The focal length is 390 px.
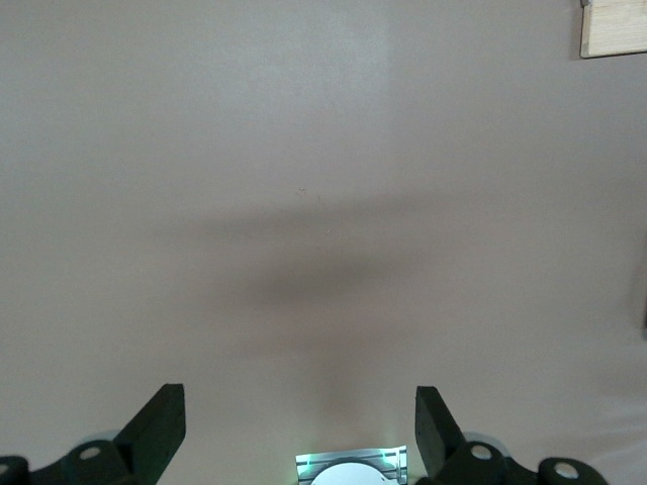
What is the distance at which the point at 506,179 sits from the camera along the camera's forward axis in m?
0.546

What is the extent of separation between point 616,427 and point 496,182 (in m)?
0.508

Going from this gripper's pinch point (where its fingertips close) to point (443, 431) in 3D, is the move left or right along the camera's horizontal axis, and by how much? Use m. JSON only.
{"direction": "right", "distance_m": 0.045}

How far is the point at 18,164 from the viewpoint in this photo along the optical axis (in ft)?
1.679

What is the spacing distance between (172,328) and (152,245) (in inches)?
5.26

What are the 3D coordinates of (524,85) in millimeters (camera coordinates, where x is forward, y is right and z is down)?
(510, 259, -212)

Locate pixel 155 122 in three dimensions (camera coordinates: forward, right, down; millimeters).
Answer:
(505, -222, -161)

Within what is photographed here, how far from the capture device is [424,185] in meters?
0.543

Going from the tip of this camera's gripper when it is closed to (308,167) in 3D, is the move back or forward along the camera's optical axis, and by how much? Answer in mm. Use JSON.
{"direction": "forward", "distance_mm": 366}

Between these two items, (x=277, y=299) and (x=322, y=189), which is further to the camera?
(x=277, y=299)

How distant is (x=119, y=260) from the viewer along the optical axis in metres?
0.556

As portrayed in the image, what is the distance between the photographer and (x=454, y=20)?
0.484 metres

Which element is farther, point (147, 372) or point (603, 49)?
point (147, 372)

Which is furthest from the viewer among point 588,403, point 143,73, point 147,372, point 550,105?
point 588,403

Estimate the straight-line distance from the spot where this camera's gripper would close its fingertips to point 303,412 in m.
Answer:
0.526

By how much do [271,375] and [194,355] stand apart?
0.405 ft

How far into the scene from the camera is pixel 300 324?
1.961 ft

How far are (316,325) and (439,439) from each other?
0.489 meters

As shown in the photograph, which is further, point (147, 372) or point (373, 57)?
point (147, 372)

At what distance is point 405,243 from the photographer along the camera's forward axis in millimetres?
567

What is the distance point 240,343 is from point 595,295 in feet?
1.828

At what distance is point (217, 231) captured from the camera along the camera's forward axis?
55.0 centimetres

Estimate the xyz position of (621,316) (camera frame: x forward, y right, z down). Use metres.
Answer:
(0.618, 0.469, 0.111)

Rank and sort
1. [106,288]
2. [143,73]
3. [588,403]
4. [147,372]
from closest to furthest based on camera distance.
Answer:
[143,73] → [106,288] → [147,372] → [588,403]

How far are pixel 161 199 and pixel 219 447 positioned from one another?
0.426 meters

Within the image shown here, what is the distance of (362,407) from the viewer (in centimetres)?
64.7

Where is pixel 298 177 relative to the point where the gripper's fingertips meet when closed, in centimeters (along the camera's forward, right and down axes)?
(36.9, -2.8, -15.7)
